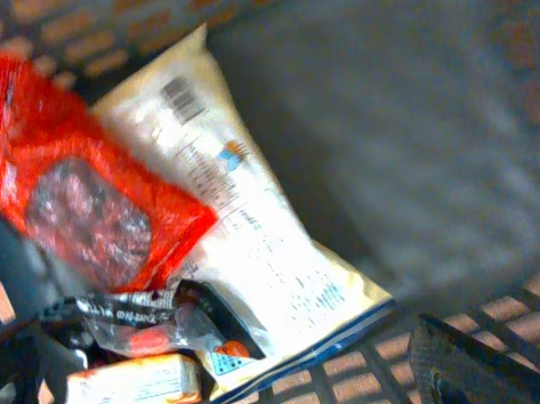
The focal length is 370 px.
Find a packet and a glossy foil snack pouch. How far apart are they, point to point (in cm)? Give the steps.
Packet: pixel (296, 295), depth ≈ 21.4 cm
Glossy foil snack pouch: pixel (61, 180), depth ≈ 20.0 cm
Difference across the image ≈ 14.5 cm
Depth difference = 21.4 - 20.0 = 1.4 cm
Straight-line distance = √(difference across the image² + depth difference²) = √(14.5² + 1.4²) = 14.6 cm
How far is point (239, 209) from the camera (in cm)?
21.0
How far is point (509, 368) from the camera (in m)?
0.07
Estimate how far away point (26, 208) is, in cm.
21.1
